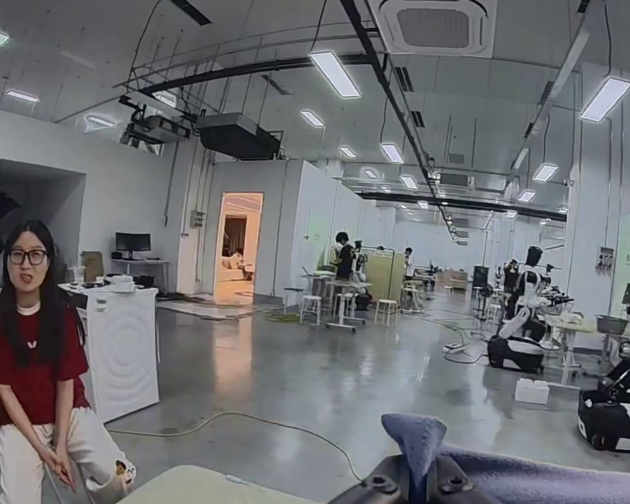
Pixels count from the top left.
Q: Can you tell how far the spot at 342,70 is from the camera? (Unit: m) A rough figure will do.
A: 4.0
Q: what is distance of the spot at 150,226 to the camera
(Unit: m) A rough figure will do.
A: 7.1
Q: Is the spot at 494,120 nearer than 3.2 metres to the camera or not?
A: No.
